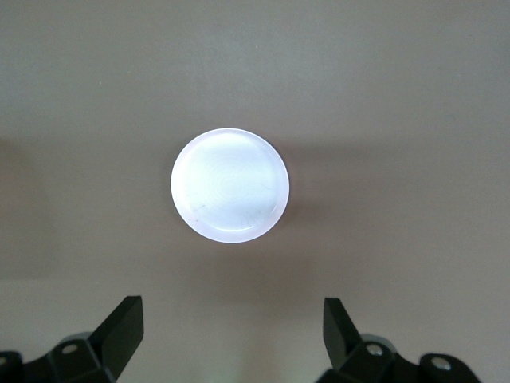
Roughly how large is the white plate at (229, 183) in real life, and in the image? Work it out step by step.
Real span ≈ 18.6 cm
Opposite edges: (170, 185), (288, 185)
Span in the image = 288 - 170 = 118 px
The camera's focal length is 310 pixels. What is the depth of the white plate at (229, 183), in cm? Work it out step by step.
Distance from the camera = focal length * real span / span in the image = 310 * 18.6 / 118 = 48.9 cm
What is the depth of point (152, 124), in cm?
47.8
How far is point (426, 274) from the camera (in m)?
0.53
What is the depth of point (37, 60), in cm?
46.0
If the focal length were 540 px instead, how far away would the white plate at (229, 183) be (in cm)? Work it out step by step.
Distance from the camera = focal length * real span / span in the image = 540 * 18.6 / 118 = 85.1 cm
